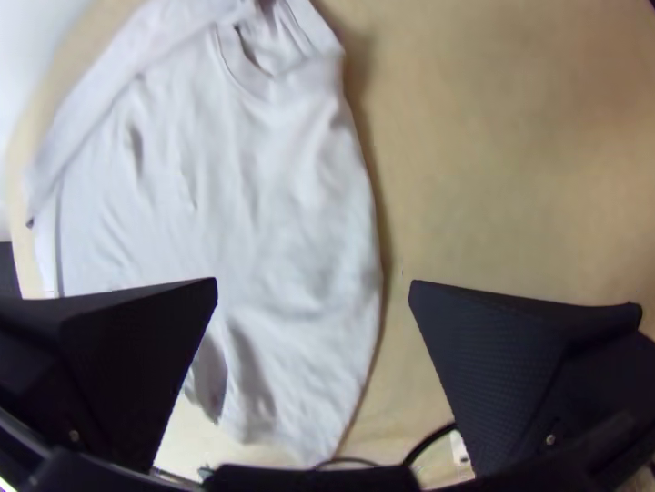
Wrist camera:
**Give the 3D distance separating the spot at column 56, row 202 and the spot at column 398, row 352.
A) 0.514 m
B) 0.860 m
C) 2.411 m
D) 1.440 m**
A

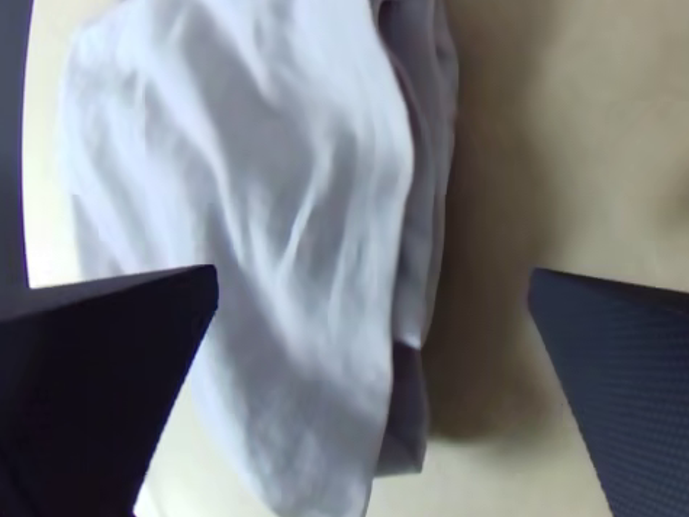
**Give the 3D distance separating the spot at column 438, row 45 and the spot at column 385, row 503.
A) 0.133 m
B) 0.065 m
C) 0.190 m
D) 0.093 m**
C

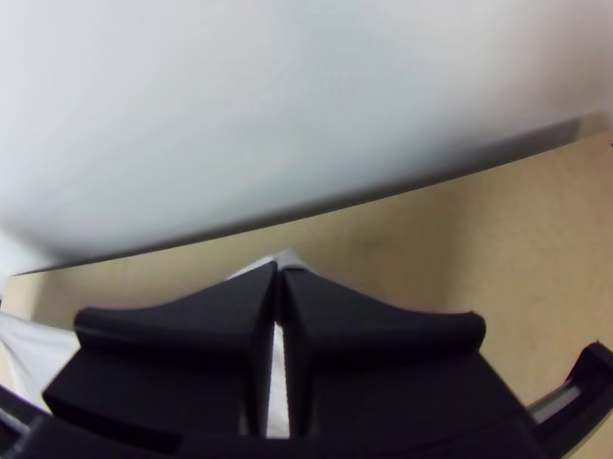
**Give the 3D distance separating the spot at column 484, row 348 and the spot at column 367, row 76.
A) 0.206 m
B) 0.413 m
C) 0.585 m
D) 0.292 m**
A

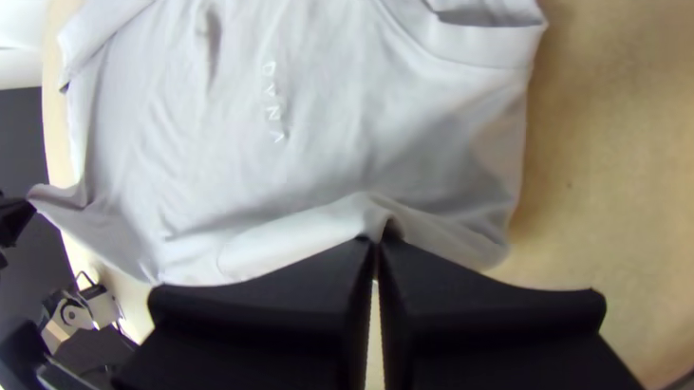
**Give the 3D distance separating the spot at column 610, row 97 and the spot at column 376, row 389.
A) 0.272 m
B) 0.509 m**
A

